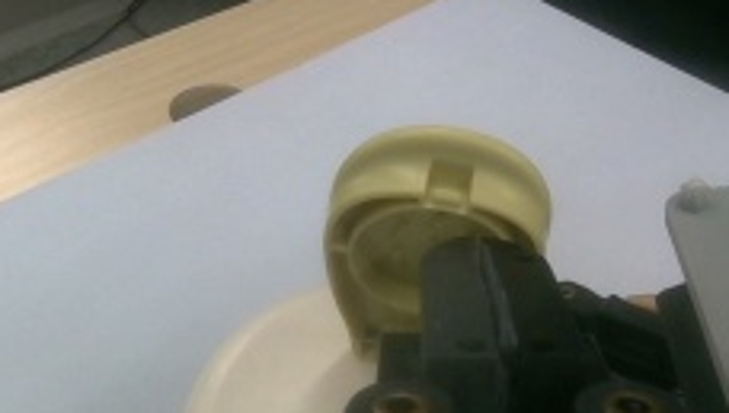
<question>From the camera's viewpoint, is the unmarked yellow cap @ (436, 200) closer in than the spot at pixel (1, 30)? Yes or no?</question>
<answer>Yes.</answer>
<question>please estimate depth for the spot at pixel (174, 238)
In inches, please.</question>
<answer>12.1 in.</answer>
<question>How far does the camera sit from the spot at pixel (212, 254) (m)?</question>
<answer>0.303 m.</answer>
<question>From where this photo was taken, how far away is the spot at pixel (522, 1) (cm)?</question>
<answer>50.7 cm.</answer>
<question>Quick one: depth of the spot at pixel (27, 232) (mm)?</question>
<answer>302 mm.</answer>
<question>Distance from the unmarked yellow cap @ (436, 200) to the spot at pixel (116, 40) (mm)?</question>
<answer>1640 mm.</answer>
